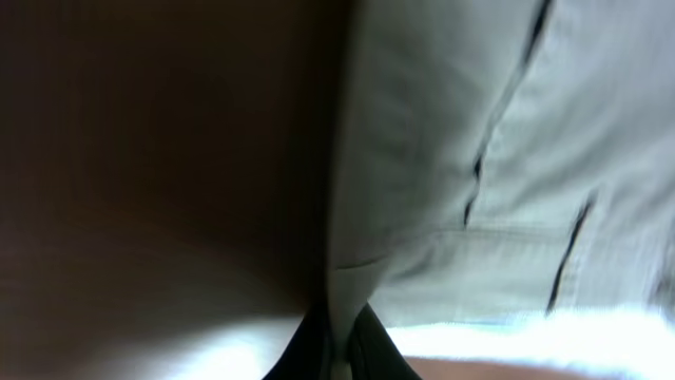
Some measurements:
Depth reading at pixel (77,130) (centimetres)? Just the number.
8.8

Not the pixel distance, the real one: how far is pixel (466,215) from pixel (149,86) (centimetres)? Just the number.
12.2

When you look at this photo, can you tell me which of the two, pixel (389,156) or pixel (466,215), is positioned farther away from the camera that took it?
pixel (466,215)

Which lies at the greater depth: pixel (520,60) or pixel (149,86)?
pixel (520,60)

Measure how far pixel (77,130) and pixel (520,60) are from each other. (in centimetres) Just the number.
14.2

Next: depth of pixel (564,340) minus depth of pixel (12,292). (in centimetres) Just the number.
10.1

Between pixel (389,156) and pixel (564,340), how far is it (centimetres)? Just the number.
16.7

